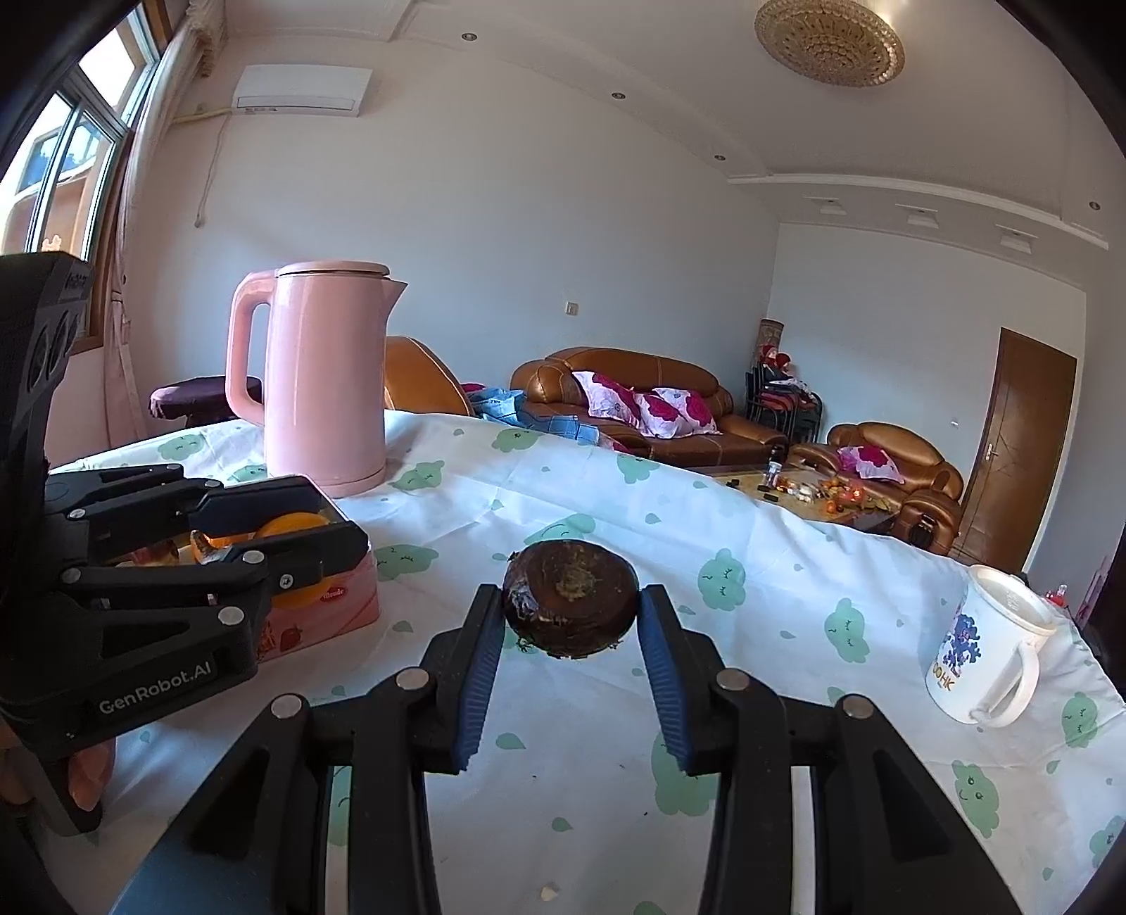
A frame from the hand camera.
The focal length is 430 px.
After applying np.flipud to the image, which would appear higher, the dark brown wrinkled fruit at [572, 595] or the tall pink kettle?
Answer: The dark brown wrinkled fruit.
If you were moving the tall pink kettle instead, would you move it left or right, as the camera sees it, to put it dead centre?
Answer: Right.
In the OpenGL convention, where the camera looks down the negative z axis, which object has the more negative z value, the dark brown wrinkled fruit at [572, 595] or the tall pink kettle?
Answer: The tall pink kettle.
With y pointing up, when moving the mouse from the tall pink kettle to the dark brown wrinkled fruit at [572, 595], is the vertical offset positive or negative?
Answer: Negative.
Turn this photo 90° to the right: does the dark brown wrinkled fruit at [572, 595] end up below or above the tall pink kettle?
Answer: Below.
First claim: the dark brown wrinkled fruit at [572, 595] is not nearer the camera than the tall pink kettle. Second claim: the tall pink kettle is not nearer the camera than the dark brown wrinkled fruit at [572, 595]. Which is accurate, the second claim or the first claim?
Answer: The second claim.
